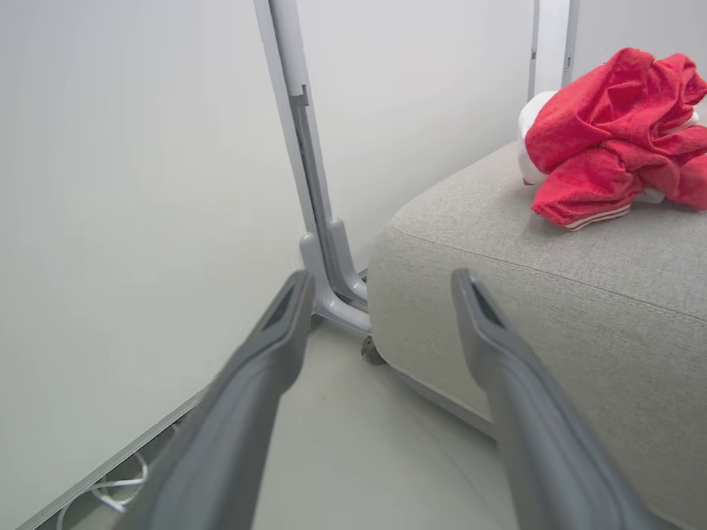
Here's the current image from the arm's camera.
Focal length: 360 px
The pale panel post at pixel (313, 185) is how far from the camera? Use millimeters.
700 mm
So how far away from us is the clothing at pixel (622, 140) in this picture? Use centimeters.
30.3 cm
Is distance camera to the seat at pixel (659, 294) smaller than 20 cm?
no
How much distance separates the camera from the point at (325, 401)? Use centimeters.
66.7 cm
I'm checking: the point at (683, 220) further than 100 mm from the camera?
yes
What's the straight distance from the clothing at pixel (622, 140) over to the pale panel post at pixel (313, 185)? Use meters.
0.515 m
